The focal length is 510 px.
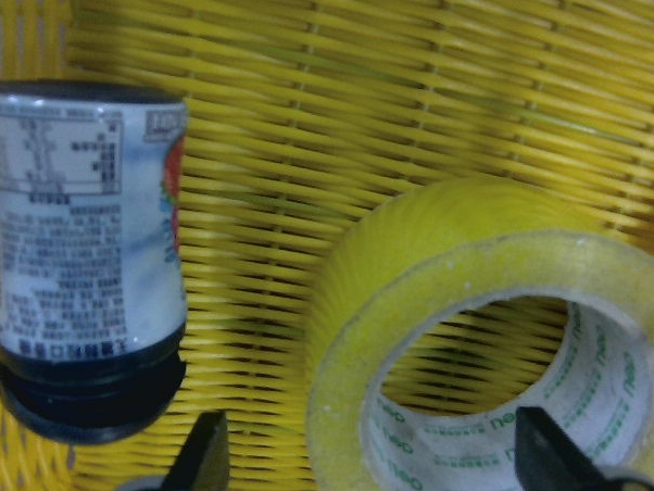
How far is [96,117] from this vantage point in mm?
109

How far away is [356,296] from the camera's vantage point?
132 millimetres

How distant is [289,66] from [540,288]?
3.77 inches

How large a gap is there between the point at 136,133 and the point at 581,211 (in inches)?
5.57

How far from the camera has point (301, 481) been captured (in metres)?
0.22

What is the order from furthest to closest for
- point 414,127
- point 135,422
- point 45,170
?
point 414,127, point 135,422, point 45,170

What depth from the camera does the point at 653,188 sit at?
6.73 inches

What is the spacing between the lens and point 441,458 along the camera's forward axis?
0.18 metres

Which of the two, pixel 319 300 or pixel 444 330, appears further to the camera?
pixel 444 330

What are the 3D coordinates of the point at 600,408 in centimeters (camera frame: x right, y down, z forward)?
(8.9, 5.3, 16.4)

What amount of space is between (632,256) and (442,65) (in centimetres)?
7.6

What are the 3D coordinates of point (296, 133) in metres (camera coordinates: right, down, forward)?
(-0.010, -0.036, 0.160)

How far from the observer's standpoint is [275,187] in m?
0.17

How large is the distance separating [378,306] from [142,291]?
0.06 meters

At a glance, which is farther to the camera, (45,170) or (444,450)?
(444,450)

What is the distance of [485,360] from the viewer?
196 mm

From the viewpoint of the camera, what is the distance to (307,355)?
153 millimetres

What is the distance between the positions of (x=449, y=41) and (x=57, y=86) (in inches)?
4.27

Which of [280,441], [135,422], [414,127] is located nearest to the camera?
[135,422]

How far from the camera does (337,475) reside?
0.14m

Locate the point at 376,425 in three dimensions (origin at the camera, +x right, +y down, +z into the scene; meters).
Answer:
(0.016, 0.058, 0.165)

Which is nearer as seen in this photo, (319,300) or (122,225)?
(122,225)

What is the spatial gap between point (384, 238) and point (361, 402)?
0.151 ft
